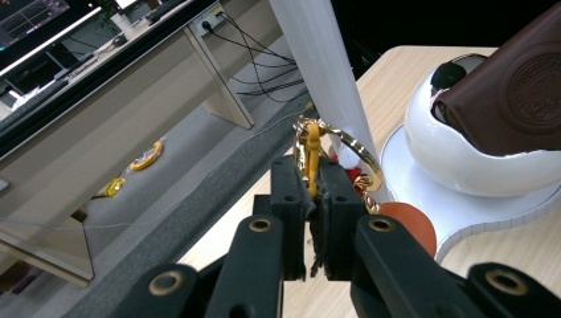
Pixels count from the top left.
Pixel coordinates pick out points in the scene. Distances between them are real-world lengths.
Distance (the point at [215, 170], the point at [258, 13]): 2.9 ft.
straight-line distance the point at [132, 160] to the point at [212, 17]: 2.7 ft.
farther of the point at [258, 13] and the point at [454, 178]: The point at [258, 13].
closer to viewer the point at [408, 162] vs the point at [95, 73]: The point at [408, 162].
the point at [132, 160] distance to camera: 4.8 ft.
